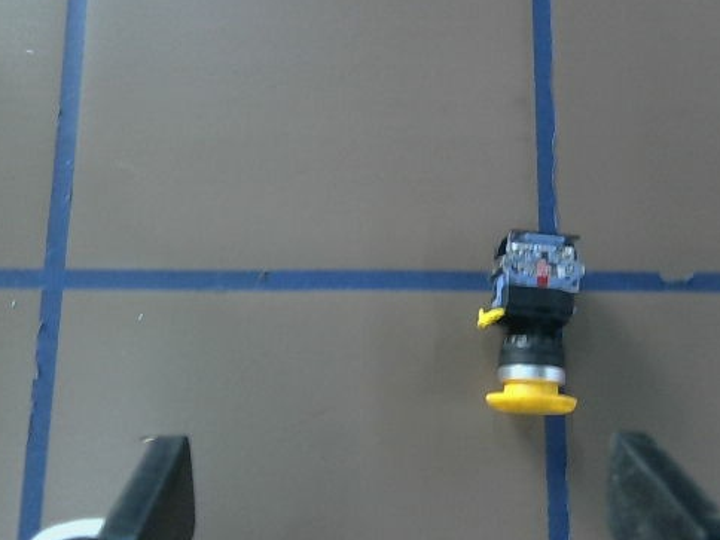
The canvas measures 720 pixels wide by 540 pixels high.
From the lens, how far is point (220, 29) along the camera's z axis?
0.358 m

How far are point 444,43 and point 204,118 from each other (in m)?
0.128

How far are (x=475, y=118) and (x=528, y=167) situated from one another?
37 millimetres

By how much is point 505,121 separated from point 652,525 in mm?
262

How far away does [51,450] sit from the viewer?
0.314m

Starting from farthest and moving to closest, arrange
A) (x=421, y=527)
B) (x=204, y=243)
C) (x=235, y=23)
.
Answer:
(x=235, y=23) → (x=204, y=243) → (x=421, y=527)

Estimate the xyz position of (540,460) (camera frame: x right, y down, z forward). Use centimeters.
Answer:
(8.4, 8.8, 32.2)

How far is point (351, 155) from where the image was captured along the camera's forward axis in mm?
348

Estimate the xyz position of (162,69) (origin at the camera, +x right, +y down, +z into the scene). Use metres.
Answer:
(-0.100, -0.102, 0.353)

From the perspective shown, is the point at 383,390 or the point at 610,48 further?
the point at 610,48

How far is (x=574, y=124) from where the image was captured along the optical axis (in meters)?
0.356

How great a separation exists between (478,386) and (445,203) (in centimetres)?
9.0

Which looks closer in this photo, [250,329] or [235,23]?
[250,329]

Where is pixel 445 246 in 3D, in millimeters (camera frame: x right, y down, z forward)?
(42, -12, 341)

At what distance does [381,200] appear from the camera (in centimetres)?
34.4

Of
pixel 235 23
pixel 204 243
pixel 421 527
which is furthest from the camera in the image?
pixel 235 23

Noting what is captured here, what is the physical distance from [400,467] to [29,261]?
0.663ft

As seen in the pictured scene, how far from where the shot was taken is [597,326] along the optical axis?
336mm

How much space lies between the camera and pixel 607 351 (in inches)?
13.15

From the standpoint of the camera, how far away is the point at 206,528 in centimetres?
31.0

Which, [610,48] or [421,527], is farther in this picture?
[610,48]

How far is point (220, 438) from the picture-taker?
31.8 centimetres

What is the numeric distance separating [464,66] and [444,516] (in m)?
0.222
